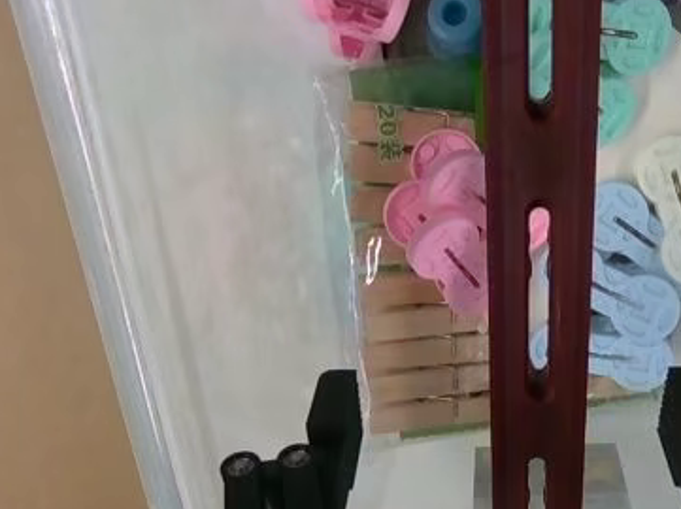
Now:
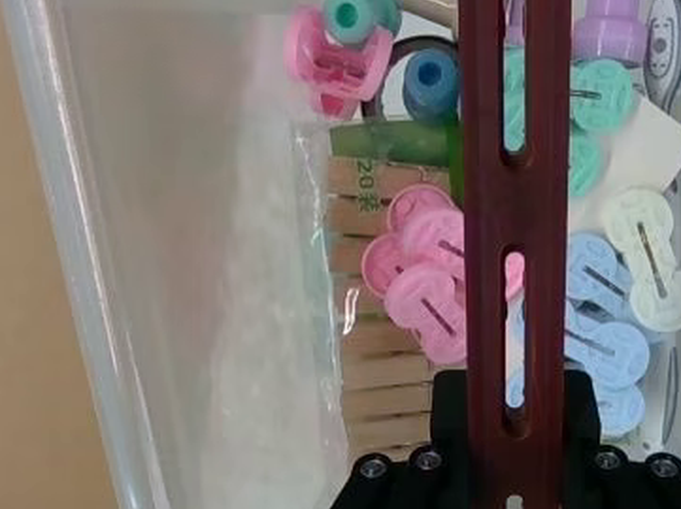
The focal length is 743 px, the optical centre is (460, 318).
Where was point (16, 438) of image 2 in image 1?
out of view
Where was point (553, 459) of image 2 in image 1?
moved
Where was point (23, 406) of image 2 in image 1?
out of view
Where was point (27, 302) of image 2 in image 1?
out of view
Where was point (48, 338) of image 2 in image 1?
out of view
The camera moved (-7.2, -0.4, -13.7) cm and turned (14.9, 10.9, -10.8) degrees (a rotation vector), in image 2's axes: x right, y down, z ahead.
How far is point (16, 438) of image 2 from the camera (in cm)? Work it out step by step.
Match in image 1: out of view, so can't triangulate
Depth by eye ≈ 46.8 cm
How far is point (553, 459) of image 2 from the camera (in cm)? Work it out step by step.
Match in image 1: it moved, so can't triangulate
Depth by eye ≈ 15.7 cm
